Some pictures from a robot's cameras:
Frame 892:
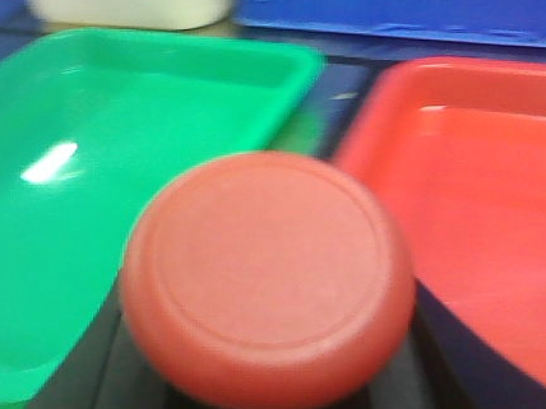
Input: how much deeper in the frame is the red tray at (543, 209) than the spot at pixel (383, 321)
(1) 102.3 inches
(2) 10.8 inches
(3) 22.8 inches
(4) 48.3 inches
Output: 2
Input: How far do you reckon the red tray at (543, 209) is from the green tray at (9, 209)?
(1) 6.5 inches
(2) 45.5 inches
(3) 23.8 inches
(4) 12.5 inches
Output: 4
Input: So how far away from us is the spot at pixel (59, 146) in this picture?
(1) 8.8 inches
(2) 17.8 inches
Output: 2
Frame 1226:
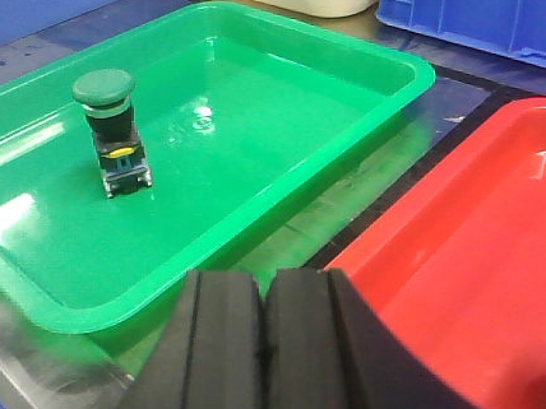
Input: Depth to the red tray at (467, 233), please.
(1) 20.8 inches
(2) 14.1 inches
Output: 2
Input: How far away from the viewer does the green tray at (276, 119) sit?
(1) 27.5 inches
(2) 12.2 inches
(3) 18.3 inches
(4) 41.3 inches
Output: 3
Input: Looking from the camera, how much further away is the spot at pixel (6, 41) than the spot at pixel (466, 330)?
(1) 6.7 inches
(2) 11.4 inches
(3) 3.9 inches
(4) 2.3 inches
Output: 2
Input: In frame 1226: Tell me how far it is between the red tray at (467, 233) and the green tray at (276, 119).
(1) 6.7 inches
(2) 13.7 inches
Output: 1
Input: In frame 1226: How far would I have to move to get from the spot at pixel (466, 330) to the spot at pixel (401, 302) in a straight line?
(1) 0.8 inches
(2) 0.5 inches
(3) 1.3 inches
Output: 3
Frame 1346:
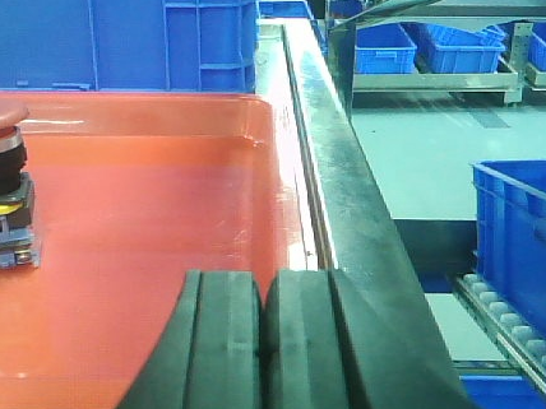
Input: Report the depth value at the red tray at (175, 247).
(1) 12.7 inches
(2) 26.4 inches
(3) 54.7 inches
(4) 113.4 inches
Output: 1
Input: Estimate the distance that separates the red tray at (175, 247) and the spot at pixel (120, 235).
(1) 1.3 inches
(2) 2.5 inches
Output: 1
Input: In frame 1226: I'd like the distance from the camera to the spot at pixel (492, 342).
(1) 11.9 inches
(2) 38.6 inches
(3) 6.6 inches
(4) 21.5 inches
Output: 1
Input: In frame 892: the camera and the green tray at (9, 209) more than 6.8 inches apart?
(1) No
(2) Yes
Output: 2
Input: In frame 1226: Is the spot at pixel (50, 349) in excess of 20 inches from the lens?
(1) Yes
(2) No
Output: 2
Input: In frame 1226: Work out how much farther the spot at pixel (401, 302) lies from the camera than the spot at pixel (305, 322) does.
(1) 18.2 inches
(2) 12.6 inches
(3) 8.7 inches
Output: 3
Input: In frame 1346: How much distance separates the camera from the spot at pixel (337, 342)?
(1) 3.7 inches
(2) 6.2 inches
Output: 1
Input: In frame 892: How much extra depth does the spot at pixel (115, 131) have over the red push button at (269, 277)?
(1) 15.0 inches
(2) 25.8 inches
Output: 1
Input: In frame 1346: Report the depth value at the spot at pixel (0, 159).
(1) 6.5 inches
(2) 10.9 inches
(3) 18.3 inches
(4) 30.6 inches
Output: 2
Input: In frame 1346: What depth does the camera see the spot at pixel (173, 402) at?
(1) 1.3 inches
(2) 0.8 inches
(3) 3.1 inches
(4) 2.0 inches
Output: 3
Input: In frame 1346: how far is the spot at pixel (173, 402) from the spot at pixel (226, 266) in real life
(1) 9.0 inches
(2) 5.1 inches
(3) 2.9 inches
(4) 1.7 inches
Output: 1
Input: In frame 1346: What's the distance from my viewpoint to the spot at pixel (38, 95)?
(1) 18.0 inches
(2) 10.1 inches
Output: 1
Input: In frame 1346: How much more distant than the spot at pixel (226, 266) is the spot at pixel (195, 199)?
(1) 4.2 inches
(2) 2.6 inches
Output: 2
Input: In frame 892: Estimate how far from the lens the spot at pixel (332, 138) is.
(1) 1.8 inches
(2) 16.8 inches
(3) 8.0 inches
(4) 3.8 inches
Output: 2
